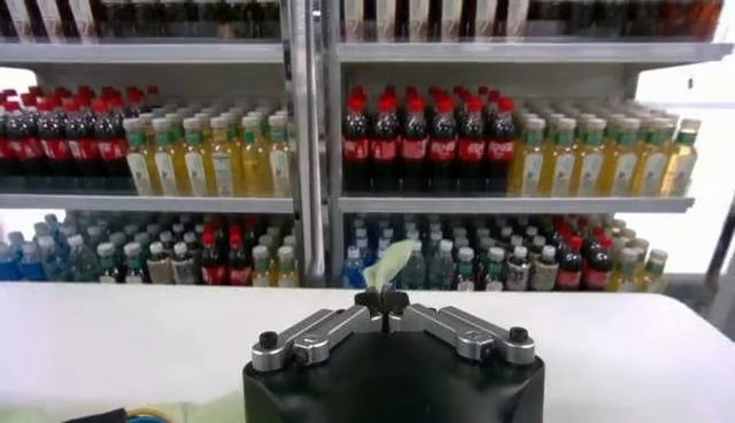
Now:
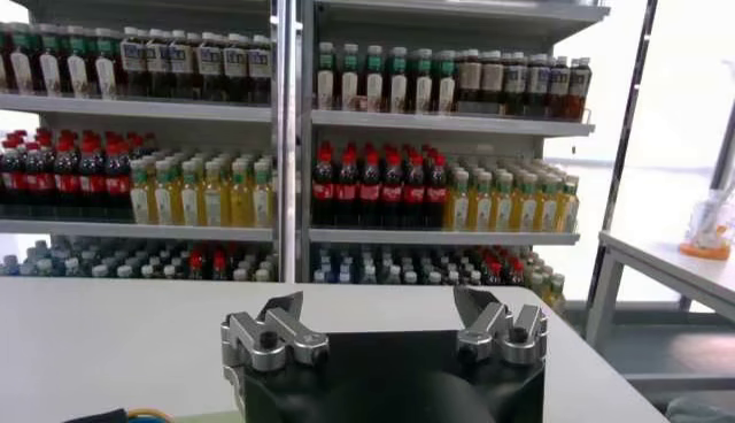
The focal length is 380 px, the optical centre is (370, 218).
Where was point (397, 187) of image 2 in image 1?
[450, 142]
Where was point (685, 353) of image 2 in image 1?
out of view
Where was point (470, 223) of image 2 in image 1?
[544, 186]
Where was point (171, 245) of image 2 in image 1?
[185, 217]
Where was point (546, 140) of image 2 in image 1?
[642, 75]
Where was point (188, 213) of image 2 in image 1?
[195, 181]
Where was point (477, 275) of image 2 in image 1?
[550, 251]
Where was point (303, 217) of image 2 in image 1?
[332, 183]
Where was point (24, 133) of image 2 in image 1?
[13, 93]
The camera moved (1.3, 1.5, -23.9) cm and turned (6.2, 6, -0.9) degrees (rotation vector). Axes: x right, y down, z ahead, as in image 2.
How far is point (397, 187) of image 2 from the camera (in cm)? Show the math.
In image 1: (450, 142)
Lens distortion: small
With the camera's turn undone = (450, 142) rotated by (-6.2, -6, 0.9) degrees = (409, 186)
Parallax in x = 409 - 397 = 12 px
Pixels from centre = 409 - 370 = 39 px
Depth = (focal length * move right - pixels from centre * move ahead) / parallax = (380 * 1.3 - 39 * (-23.9)) / 12 = (494 - (-932.1)) / 12 = 1426.1 / 12 = 118.8 cm
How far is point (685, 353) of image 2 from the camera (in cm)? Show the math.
In image 1: out of view, so can't triangulate
Estimated depth: about 184.3 cm
